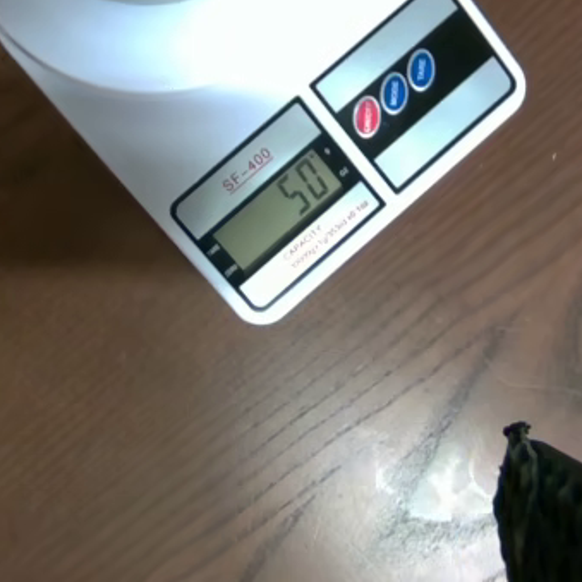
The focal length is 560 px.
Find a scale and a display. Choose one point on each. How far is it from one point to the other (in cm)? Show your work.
Scale: at (278, 95), depth ≈ 21.5 cm
Display: at (294, 196), depth ≈ 21.9 cm
Difference across the image ≈ 3.9 cm
Depth difference = 21.9 - 21.5 = 0.4 cm
Straight-line distance = √(difference across the image² + depth difference²) = √(3.9² + 0.4²) = 3.9 cm
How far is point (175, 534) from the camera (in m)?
0.23
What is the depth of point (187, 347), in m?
0.24
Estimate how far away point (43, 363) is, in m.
0.23
